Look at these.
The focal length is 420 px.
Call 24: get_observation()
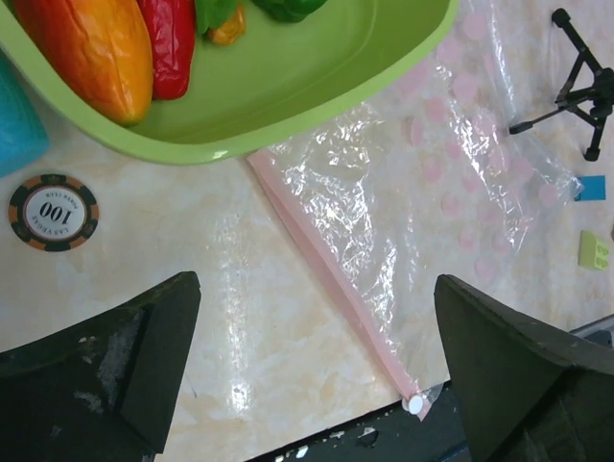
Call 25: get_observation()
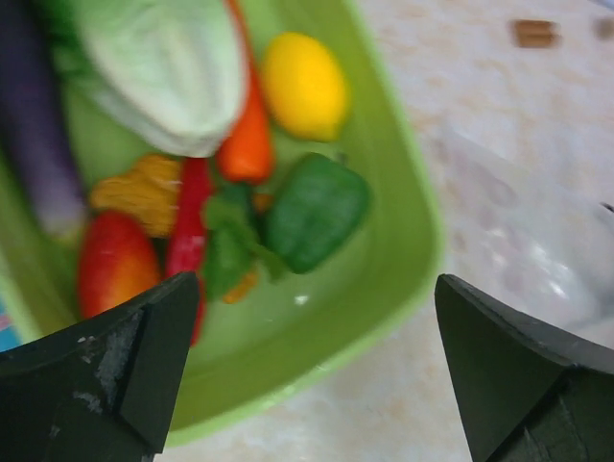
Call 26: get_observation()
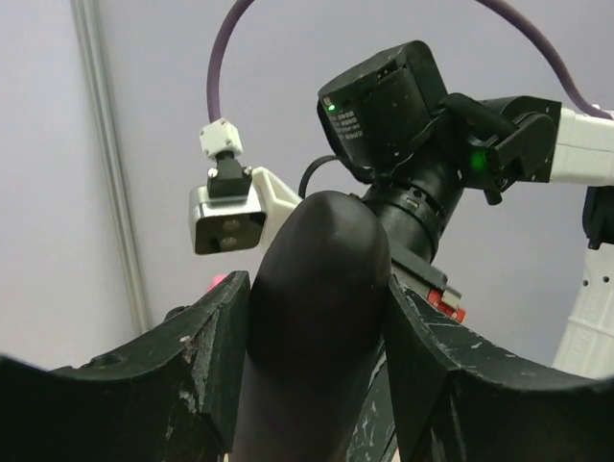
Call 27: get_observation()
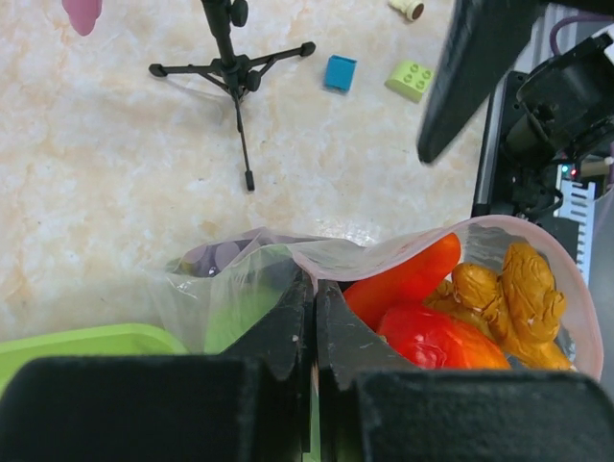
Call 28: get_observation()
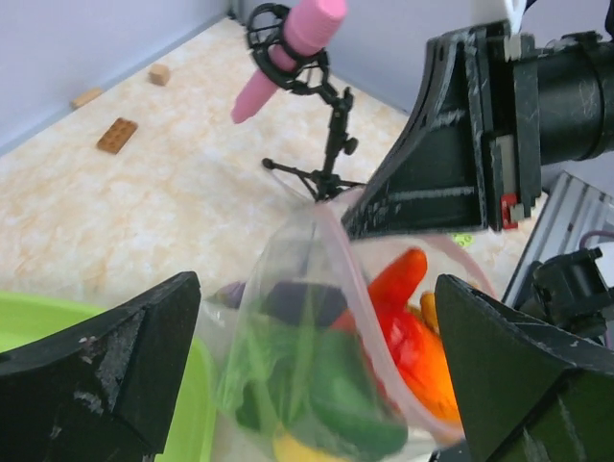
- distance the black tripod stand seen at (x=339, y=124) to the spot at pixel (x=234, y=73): 377 mm
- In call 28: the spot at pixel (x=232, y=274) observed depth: 549 mm
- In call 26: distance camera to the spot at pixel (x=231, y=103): 764 mm
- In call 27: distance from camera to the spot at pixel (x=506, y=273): 181 mm
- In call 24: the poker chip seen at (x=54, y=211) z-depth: 212 mm
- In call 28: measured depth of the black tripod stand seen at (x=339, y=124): 469 mm
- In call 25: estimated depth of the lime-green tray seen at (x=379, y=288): 335 mm
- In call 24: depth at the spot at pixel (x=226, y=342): 266 mm
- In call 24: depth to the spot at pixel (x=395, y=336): 350 mm
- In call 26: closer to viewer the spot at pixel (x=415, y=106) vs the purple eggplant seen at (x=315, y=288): the purple eggplant seen at (x=315, y=288)
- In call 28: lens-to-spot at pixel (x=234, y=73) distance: 760 mm
